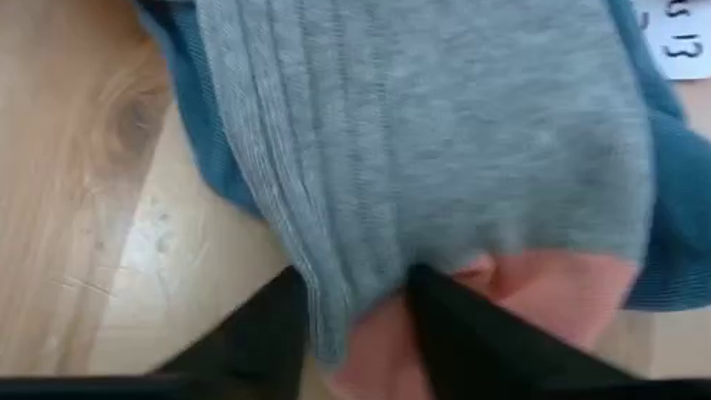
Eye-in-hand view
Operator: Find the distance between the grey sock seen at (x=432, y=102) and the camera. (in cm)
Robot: 9.8 cm
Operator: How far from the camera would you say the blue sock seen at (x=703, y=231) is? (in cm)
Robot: 11.0 cm
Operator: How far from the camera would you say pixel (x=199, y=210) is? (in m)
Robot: 0.102 m
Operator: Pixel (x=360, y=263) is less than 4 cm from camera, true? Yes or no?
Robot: no
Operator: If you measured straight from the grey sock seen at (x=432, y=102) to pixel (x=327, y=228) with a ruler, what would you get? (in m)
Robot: 0.034 m
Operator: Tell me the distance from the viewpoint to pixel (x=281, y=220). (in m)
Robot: 0.094 m
